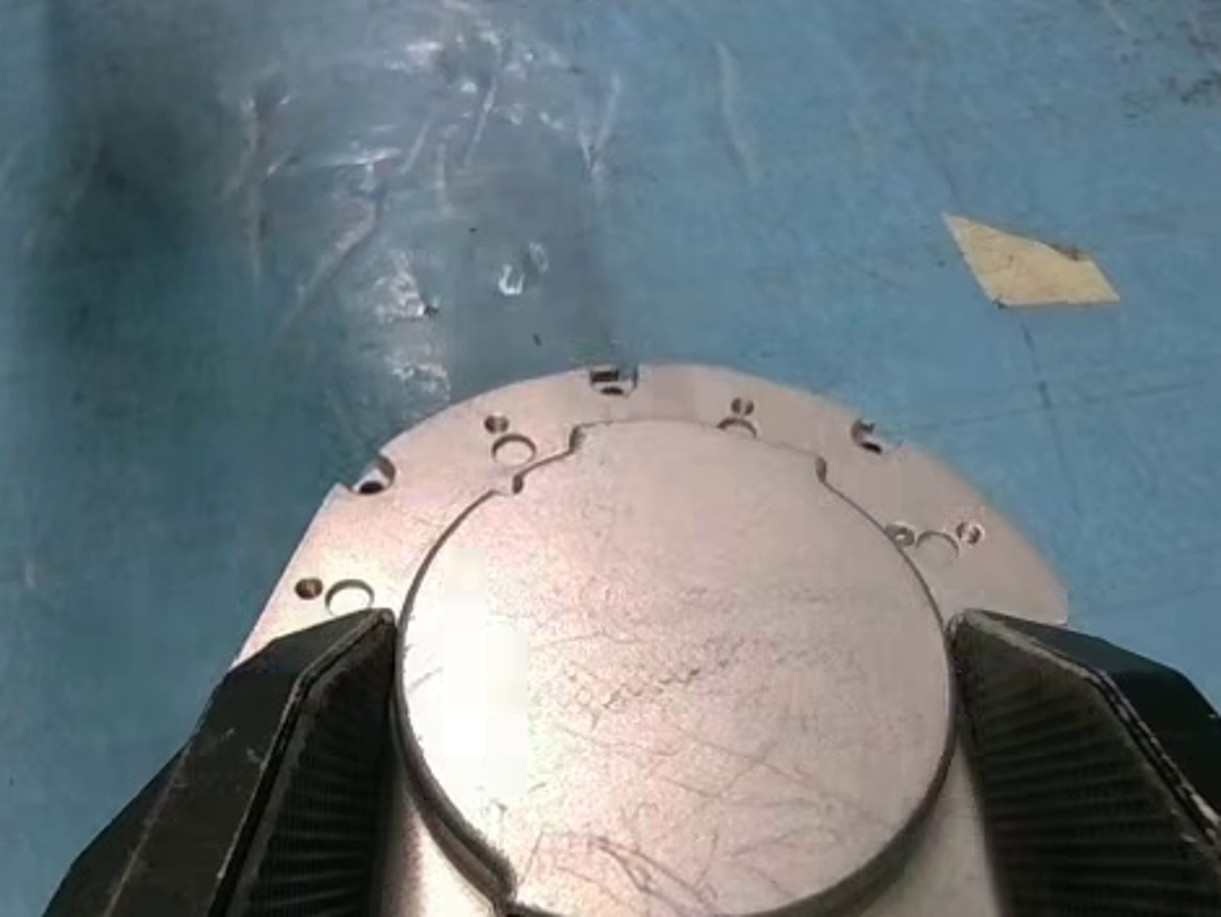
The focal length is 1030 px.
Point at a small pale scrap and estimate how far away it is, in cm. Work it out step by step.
Position in the image: (1017, 268)
Opposite edges: (965, 257), (1118, 299)
Apparent span = √((1118 - 965)² + (299 - 257)²) = 159 px
Actual span ≈ 2.9 cm
Distance from the camera = focal length · actual span / apparent span = 1030 · 2.9 / 159 = 18.8 cm
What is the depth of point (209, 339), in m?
0.194
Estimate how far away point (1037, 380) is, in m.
0.181
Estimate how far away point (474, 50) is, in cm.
24.4
